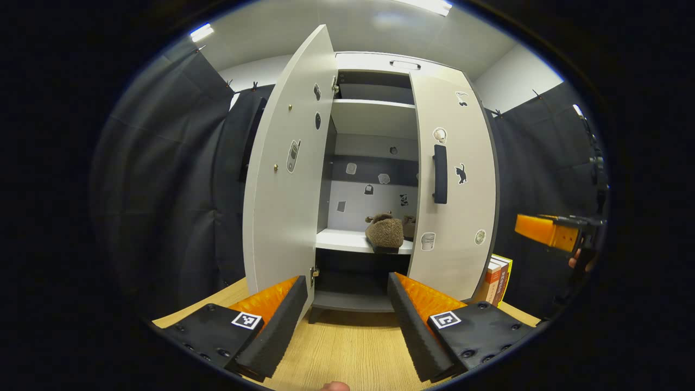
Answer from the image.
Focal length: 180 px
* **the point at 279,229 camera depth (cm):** 21.6
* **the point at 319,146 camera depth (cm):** 38.6
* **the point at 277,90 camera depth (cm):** 16.2
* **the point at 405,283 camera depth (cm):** 12.0
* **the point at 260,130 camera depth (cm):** 16.0
